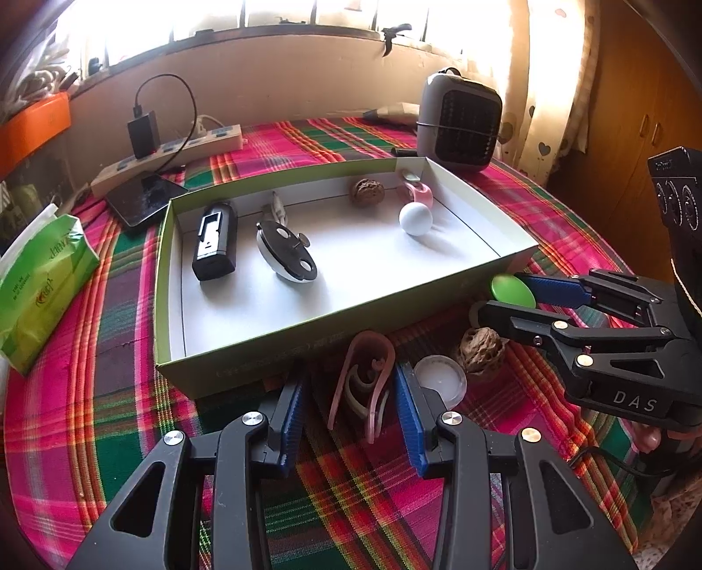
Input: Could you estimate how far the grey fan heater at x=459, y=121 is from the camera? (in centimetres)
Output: The distance from the camera to the grey fan heater at x=459, y=121 is 25.8 cm.
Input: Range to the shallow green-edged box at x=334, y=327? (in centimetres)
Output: In camera coordinates, the shallow green-edged box at x=334, y=327 has a depth of 11.4 cm.
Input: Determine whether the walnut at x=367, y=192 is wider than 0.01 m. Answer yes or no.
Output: Yes.
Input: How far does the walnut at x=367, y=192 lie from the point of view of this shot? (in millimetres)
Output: Seen from the camera, the walnut at x=367, y=192 lies at a depth of 207 mm.
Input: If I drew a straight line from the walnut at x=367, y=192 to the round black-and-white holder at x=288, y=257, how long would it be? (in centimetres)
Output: The real-world distance between the walnut at x=367, y=192 and the round black-and-white holder at x=288, y=257 is approximately 10.2 cm.
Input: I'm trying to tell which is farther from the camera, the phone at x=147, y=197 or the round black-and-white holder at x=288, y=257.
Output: In terms of distance to the camera, between the phone at x=147, y=197 and the round black-and-white holder at x=288, y=257 the larger belongs to the phone.
